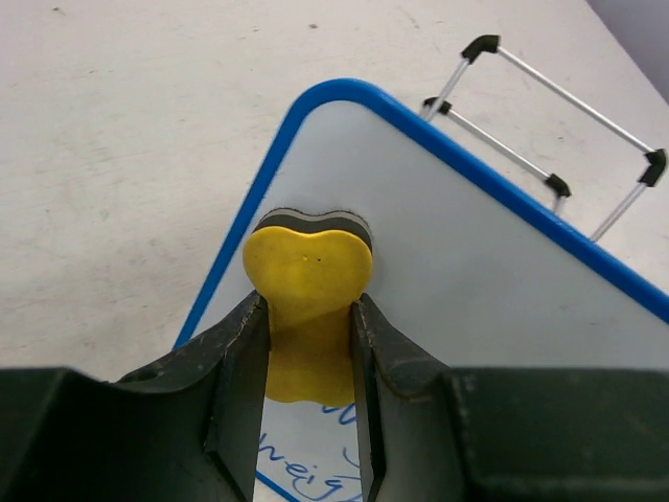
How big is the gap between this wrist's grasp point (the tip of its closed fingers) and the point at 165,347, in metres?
0.14

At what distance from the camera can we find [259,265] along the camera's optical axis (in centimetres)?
12.8

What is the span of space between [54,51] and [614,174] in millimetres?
509

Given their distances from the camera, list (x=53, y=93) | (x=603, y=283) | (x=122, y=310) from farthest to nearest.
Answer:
(x=53, y=93) → (x=122, y=310) → (x=603, y=283)

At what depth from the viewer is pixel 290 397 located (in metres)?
0.15

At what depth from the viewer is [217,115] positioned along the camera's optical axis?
31.5cm

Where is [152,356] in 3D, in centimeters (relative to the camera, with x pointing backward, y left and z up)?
(-24.4, 10.4, -6.0)

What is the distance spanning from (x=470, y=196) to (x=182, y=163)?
0.763 feet

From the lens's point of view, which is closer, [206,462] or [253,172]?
[206,462]

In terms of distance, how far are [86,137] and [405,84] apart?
0.27m

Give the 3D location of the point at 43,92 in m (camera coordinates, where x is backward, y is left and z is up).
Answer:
(-0.285, 0.199, 0.114)

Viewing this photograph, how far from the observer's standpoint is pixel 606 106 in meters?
0.45

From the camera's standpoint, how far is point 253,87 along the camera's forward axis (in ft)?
1.09

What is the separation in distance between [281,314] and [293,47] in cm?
30.3

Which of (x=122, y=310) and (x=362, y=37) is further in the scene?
(x=362, y=37)

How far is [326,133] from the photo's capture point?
0.406ft

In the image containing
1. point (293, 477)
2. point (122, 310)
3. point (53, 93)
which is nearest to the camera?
point (293, 477)

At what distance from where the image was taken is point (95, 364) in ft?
0.77

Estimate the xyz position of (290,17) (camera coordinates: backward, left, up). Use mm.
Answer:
(-372, 33, 217)

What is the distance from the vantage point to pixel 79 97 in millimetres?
290

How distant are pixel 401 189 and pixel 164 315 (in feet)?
0.62

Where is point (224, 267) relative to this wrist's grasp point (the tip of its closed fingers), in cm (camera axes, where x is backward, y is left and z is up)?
(-0.5, 3.3, 1.2)

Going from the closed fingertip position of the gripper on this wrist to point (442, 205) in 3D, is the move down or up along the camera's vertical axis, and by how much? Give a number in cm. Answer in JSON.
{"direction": "up", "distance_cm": 3.2}

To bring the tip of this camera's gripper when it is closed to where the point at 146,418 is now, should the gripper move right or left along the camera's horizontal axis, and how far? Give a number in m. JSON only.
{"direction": "left", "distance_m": 0.017}

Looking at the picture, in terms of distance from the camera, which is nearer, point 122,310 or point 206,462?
point 206,462

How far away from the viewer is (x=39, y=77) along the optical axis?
28.8 cm

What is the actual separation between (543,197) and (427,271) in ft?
0.98
